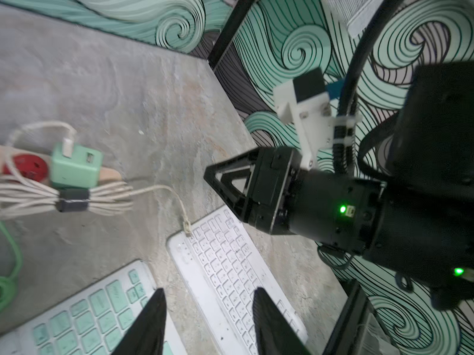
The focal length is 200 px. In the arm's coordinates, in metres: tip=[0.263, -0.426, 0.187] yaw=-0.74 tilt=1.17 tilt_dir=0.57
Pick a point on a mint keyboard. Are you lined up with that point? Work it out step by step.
Mint keyboard: at (84, 327)
Spot straight below the gripper: (125, 318)
Error right in the picture ≈ -0.038 m
Error up in the picture ≈ -0.007 m
Picture right, in the arm's axes = (cos(yaw), sin(yaw)) = (cos(-0.74), sin(-0.74)) = (0.738, -0.674)
Picture up, in the arm's axes = (-sin(yaw), cos(yaw)) = (0.674, 0.738)
Move = error right × picture right + error up × picture up = -0.038 × (0.738, -0.674) + (-0.007) × (0.674, 0.738) = (-0.033, 0.020) m
New position = tip + move = (0.263, -0.426) + (-0.033, 0.020) = (0.230, -0.406) m
Length of the move = √((-0.033)² + 0.020²) = 0.039 m
Lined up (within 0.02 m)? 0.039 ≥ 0.02, so no
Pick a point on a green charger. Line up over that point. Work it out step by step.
Green charger: at (74, 172)
Spot straight below the gripper: (125, 318)
Error right in the picture ≈ -0.088 m
Error up in the picture ≈ 0.105 m
Picture right, in the arm's axes = (cos(yaw), sin(yaw)) = (cos(-0.74), sin(-0.74)) = (0.738, -0.674)
Picture up, in the arm's axes = (-sin(yaw), cos(yaw)) = (0.674, 0.738)
Move = error right × picture right + error up × picture up = -0.088 × (0.738, -0.674) + 0.105 × (0.674, 0.738) = (0.006, 0.137) m
New position = tip + move = (0.263, -0.426) + (0.006, 0.137) = (0.269, -0.289) m
Length of the move = √(0.006² + 0.137²) = 0.137 m
Already lined up (within 0.02 m)? 0.137 ≥ 0.02, so no
